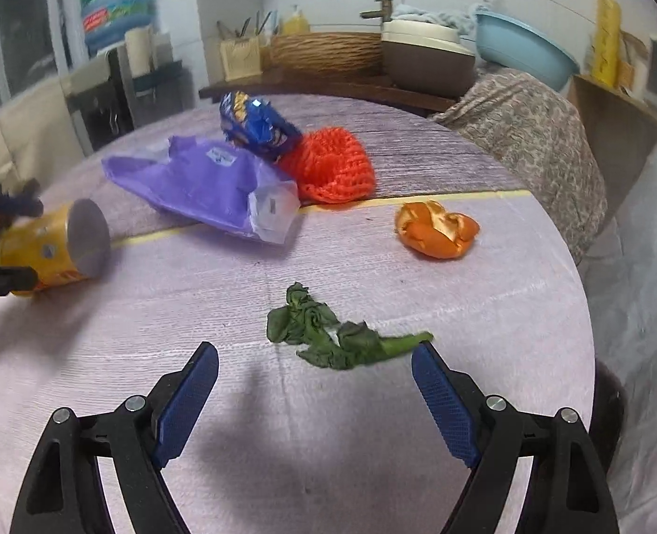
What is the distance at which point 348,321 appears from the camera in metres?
0.169

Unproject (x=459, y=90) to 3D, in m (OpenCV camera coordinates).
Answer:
(0.327, -0.430, 0.557)

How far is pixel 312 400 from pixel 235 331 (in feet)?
0.208

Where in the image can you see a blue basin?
(520, 53)

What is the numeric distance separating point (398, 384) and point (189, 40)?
114.0 cm

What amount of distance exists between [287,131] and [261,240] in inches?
3.30

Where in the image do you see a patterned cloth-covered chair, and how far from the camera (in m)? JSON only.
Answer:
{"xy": [529, 123], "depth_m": 0.517}

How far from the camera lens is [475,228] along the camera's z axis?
195 millimetres

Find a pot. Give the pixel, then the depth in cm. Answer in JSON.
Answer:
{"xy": [426, 58], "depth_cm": 51.1}

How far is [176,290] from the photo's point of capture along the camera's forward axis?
0.187m

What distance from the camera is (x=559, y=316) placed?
16.6 centimetres

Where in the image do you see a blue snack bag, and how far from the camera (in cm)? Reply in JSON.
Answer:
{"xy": [257, 123], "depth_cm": 17.6}

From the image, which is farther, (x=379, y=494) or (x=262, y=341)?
(x=262, y=341)

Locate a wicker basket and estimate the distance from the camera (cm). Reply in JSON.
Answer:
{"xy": [327, 51], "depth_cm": 62.2}

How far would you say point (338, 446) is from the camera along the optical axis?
12.3cm

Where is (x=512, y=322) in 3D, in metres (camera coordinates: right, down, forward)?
(0.127, 0.038, 0.167)

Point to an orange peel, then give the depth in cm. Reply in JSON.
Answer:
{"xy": [435, 229], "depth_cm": 19.6}

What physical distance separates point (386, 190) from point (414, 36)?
526mm

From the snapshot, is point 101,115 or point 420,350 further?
point 101,115

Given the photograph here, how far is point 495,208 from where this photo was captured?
25.2 centimetres

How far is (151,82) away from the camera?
64.4cm

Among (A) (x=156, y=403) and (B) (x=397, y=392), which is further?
(B) (x=397, y=392)

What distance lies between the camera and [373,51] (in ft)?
2.114
